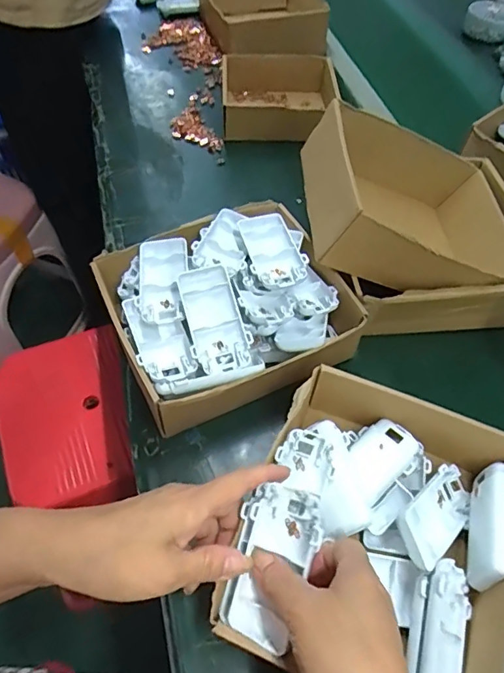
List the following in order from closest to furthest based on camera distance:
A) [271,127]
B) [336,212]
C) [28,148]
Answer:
[336,212], [271,127], [28,148]

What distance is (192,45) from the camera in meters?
0.844

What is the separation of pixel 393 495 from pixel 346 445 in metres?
0.054

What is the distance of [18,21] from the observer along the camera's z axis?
752 mm

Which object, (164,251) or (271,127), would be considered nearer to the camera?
(164,251)

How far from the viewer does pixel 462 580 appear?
36.6 centimetres

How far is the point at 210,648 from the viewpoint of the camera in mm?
357

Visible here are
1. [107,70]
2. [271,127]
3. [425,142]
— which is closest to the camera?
[425,142]

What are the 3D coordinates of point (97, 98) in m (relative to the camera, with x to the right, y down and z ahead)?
(-0.233, -0.358, 0.745)

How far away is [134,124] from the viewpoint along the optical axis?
27.87 inches

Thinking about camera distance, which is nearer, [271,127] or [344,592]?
[344,592]

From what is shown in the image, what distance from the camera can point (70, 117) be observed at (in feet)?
4.112

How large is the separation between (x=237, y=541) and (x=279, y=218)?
0.985 feet

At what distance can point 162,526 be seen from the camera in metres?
0.297

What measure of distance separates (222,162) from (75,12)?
1.204 ft

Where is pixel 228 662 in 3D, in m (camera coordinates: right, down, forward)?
(-0.017, 0.235, 0.357)

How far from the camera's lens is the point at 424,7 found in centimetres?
99.2

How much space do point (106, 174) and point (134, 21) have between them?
1.485 ft

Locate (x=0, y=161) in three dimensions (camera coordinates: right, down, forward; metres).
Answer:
(-0.707, -0.492, 1.391)

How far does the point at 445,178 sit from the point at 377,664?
512mm

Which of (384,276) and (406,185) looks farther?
(406,185)

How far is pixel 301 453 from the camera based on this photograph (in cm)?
39.3

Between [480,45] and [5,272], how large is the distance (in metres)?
0.989
